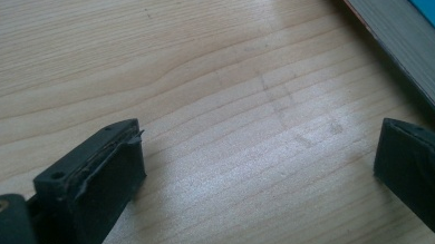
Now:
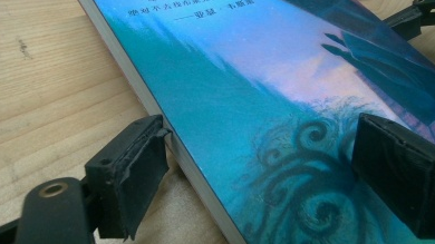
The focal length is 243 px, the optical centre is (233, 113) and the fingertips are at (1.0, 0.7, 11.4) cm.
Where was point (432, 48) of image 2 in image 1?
out of view
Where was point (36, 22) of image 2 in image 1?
out of view
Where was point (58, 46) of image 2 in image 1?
out of view
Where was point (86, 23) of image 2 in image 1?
out of view
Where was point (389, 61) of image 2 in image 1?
out of view
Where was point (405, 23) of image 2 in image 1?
out of view
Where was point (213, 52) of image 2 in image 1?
out of view
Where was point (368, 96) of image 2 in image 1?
out of view
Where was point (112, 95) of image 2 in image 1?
[331, 28]
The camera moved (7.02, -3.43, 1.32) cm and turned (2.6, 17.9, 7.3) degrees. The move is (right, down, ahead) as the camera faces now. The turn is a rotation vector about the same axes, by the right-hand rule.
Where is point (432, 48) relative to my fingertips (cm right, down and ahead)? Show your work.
Same point in image 1: out of view, so can't triangulate
Depth ≈ 23.1 cm
Right of the camera ≈ 19.1 cm
Down from the camera ≈ -6.3 cm
From the fingertips = (right, down, depth) − fingertips = (19.1, -6.3, 23.1) − (1.0, 0.7, 11.4) = (18.1, -7.0, 11.7) cm
Between the fingers? no
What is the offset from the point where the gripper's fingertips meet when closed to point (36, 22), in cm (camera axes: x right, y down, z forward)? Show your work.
Same point in image 1: out of view, so can't triangulate
Depth ≈ 14.3 cm
Right of the camera ≈ -11.8 cm
Down from the camera ≈ -5.4 cm
From the fingertips = (right, down, depth) − fingertips = (-11.8, -5.4, 14.3) − (1.0, 0.7, 11.4) = (-12.8, -6.1, 2.9) cm
Between the fingers? no
